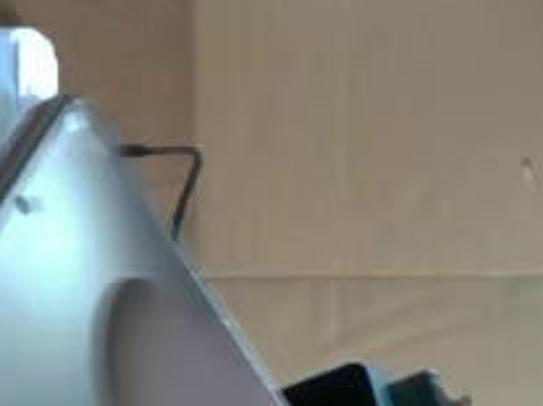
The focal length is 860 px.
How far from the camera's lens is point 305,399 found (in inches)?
11.55

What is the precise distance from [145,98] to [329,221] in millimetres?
236

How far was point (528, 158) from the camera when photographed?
861 mm

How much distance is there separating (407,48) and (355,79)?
0.07 meters

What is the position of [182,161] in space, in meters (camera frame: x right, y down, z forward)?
(-0.090, -0.045, 0.914)

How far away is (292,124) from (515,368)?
1.145ft

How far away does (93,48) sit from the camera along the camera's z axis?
0.71m

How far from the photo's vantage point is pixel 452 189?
2.894ft

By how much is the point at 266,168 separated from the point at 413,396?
656 mm

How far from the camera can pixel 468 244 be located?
2.882 feet

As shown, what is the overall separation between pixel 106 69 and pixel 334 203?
0.30 m

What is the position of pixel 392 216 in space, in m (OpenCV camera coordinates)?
(0.130, 0.013, 0.899)

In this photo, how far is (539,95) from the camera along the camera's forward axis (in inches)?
33.75

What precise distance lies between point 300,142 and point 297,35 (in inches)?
4.62

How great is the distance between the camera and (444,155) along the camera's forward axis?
88.4 cm

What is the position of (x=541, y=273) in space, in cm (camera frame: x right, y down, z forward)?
(28.0, 7.3, 85.9)

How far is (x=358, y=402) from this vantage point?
0.28 metres

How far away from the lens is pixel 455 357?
88.2 centimetres
